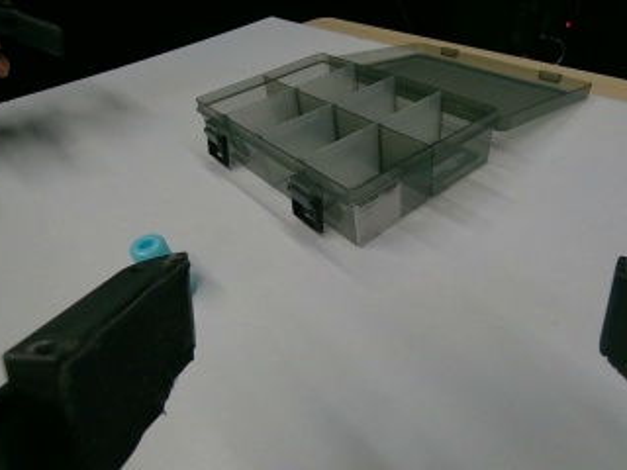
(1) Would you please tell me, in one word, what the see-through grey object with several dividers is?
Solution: Box
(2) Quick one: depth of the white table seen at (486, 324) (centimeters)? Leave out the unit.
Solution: 19.4
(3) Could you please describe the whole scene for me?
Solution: An open, see-through grey box with dividers sits on a white table, with its lid folded back. A small light blue object lies nearer the camera, partly hidden by a dark gripper finger. The background beyond the table is dark.
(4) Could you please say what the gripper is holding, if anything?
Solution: Nothing, it's open and empty.
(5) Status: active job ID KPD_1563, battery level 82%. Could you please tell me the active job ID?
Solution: The active job ID is KPD_1563.
